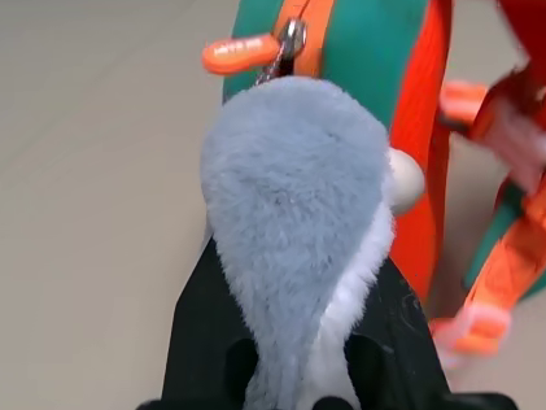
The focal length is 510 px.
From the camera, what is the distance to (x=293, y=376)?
83mm

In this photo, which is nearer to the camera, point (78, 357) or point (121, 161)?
point (78, 357)

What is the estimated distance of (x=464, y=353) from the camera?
0.821 feet

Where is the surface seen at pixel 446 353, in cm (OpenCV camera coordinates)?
(8.4, 7.2, 25.3)

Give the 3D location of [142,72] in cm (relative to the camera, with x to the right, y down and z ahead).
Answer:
(-16.3, -16.6, 62.8)

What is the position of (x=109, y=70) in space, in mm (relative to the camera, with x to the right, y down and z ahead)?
(-207, -170, 636)

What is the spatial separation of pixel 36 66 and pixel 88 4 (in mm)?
202

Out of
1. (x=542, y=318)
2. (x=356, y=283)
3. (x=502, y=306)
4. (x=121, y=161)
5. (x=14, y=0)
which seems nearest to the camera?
(x=356, y=283)

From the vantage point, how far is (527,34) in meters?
0.203

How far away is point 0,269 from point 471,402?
418 millimetres

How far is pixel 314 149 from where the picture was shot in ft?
0.311

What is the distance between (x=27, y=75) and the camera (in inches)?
25.40

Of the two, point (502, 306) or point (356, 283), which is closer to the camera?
point (356, 283)

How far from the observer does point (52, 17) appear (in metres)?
0.778

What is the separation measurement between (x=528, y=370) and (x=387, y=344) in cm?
27.8

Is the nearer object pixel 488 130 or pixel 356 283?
pixel 356 283

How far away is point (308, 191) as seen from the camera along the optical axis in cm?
9.1

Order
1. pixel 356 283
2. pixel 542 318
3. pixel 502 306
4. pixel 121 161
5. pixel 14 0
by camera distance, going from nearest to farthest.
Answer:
pixel 356 283 < pixel 502 306 < pixel 542 318 < pixel 121 161 < pixel 14 0

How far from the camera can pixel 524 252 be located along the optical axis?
0.795 ft

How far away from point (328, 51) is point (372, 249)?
0.383ft

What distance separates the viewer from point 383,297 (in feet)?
0.308

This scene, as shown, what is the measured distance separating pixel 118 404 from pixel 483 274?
22.8cm
